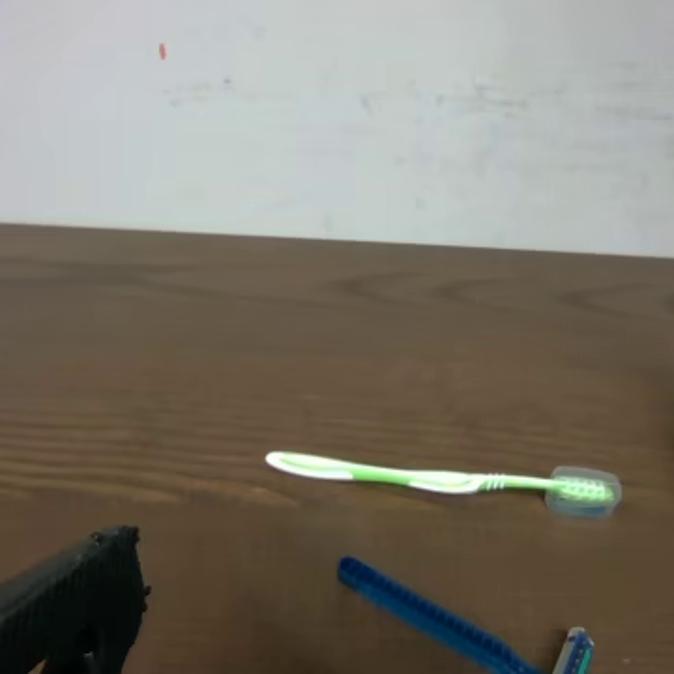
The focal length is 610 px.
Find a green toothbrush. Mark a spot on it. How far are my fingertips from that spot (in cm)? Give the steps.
Where the fingertips would meet: pixel (414, 553), depth ≈ 9.5 cm
Green toothbrush: pixel (585, 493), depth ≈ 31.4 cm
Ahead = object depth - fingertip depth = 31.4 - 9.5 = 21.9 cm
Right of the fingertips ≈ 8.6 cm
Down from the fingertips ≈ 4.6 cm
Straight-line distance = sqrt(ahead^2 + right^2 + down^2) = sqrt(21.9^2 + 8.6^2 + 4.6^2) = 24.0 cm
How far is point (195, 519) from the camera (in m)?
0.308
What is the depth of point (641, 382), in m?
0.437
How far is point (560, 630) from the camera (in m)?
0.268
